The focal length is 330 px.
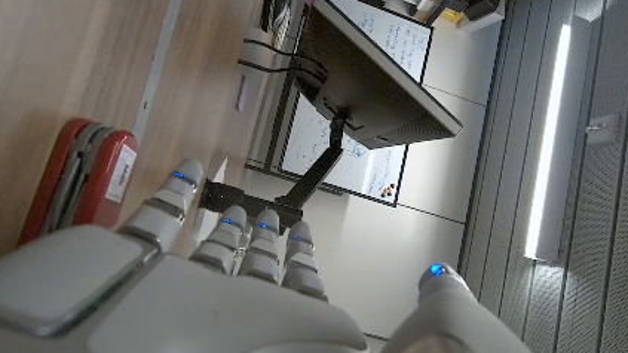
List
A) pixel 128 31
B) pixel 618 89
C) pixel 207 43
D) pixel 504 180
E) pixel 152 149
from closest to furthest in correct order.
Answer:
1. pixel 128 31
2. pixel 152 149
3. pixel 207 43
4. pixel 618 89
5. pixel 504 180

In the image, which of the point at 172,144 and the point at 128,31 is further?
the point at 172,144

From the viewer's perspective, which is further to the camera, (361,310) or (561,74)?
(361,310)

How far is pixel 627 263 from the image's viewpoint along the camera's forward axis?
130.2cm

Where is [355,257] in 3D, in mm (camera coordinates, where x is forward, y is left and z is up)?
(2231, -289, -521)

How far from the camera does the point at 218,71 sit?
1.558ft

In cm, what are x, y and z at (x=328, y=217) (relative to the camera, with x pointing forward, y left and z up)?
(222.4, -10.4, -26.3)

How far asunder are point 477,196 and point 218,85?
2265 millimetres

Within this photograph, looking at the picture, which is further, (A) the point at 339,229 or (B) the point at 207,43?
(A) the point at 339,229

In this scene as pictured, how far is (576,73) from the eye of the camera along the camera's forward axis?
173.4 centimetres

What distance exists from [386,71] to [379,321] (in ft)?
6.42

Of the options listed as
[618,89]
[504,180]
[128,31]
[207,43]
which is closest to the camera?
[128,31]

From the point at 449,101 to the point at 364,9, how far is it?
868 mm

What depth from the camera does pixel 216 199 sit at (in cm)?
55.7

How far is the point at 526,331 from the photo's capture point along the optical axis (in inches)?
65.37

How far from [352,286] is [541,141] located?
1.42m

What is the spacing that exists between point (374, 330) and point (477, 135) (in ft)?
4.91

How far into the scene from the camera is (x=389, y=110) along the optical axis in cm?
75.5

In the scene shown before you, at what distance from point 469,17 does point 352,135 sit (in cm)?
177.3

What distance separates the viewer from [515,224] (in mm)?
1924

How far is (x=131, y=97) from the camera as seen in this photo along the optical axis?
240mm

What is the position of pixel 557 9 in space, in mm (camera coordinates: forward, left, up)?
(2059, -1504, 944)

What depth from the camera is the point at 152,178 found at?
0.31 m
